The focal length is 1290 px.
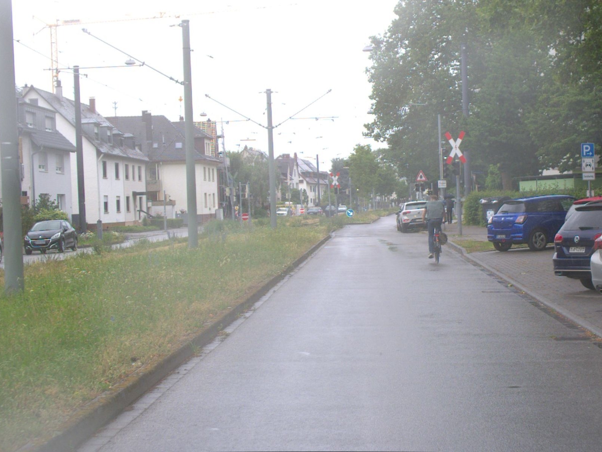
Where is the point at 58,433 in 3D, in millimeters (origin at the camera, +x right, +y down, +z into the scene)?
(-1503, 1280, 8020)

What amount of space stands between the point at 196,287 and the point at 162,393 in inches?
359

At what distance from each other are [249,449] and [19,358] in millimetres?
3397

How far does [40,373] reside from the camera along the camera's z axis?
10126 millimetres

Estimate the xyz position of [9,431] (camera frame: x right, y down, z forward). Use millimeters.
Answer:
(-1792, 1255, 7955)

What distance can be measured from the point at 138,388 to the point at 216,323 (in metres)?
5.55

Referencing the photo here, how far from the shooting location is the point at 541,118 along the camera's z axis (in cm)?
5853

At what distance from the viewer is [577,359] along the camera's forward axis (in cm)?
1302

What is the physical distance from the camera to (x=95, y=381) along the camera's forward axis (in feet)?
32.9

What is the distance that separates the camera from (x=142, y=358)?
1186 cm

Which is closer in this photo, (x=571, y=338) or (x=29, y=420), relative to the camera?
(x=29, y=420)

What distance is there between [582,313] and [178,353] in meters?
7.31

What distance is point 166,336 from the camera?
13.3m

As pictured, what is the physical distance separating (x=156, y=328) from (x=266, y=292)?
296 inches

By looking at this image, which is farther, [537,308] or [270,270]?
[270,270]

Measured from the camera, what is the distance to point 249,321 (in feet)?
57.2

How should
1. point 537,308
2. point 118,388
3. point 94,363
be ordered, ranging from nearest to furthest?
point 118,388 → point 94,363 → point 537,308

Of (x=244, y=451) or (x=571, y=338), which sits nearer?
(x=244, y=451)

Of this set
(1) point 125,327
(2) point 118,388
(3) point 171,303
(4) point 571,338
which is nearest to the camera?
(2) point 118,388

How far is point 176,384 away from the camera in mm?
11380

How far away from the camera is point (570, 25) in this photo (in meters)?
31.6

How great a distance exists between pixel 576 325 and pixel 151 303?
5.40m

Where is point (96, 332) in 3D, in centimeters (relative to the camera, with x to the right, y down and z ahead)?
(-214, 111, 1351)
